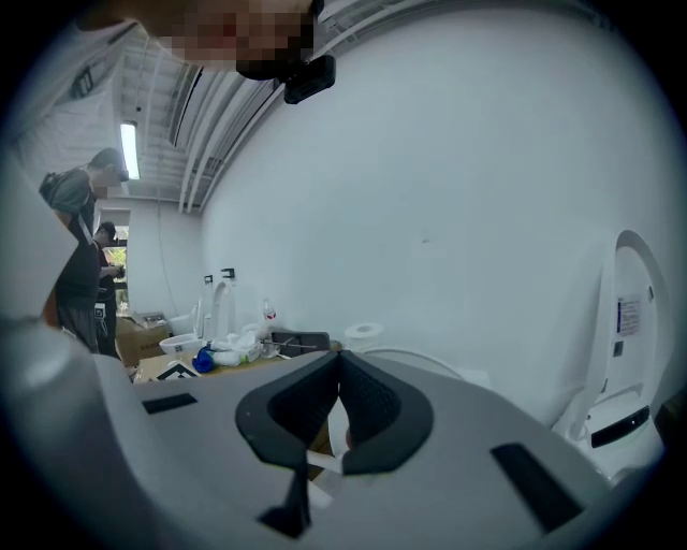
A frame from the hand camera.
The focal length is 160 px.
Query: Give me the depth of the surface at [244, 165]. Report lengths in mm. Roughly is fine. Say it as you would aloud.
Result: One thousand three hundred fourteen millimetres.
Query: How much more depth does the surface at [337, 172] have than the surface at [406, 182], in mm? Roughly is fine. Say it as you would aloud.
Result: One hundred sixty-two millimetres.
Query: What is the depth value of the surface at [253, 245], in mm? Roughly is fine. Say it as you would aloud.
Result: One thousand one hundred thirty-eight millimetres.
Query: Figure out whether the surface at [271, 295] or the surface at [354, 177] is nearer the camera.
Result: The surface at [354, 177].
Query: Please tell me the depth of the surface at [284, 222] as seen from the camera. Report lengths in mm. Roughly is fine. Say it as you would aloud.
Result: Eight hundred eighty-eight millimetres.
